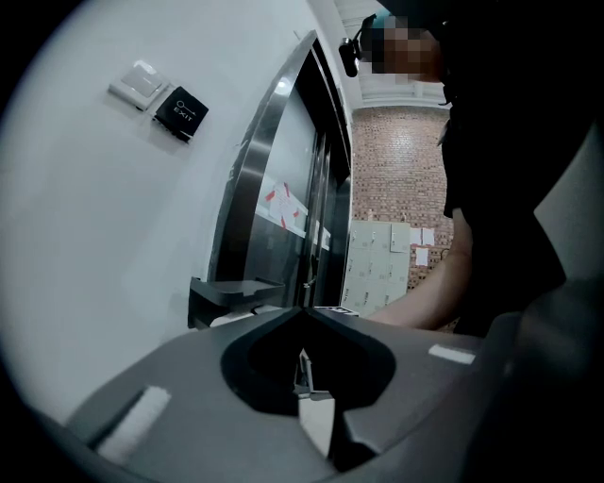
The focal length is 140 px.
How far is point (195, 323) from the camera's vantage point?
26.1 cm

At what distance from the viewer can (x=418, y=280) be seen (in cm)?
174.7

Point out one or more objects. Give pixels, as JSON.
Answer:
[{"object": "holder", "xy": [226, 294]}]
